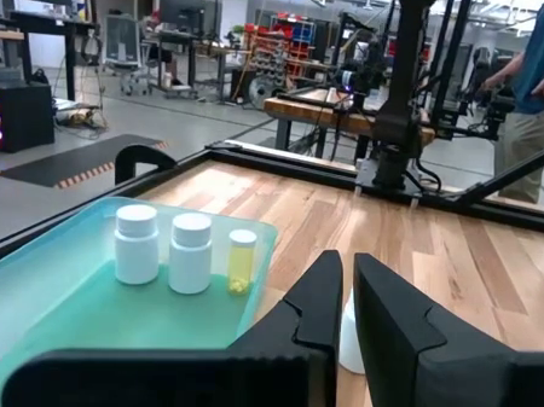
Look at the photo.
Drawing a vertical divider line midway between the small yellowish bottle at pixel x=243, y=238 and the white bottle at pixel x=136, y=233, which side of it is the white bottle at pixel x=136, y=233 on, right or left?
left
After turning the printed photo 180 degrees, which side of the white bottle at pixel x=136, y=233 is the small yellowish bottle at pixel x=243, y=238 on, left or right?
left
